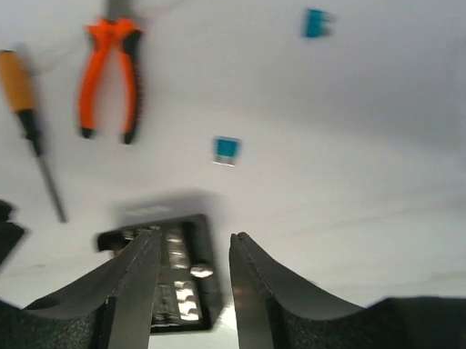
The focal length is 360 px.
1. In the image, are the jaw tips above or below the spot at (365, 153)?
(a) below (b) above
(a)
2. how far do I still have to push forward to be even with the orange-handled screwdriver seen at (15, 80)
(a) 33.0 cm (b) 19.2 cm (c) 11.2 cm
(b)
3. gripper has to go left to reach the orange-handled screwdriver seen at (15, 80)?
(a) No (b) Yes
(b)
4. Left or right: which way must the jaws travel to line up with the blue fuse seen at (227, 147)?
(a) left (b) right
(b)
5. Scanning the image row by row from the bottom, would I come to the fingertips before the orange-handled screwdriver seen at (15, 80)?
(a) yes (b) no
(a)
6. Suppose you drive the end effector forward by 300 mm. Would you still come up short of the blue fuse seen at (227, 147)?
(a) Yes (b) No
(b)
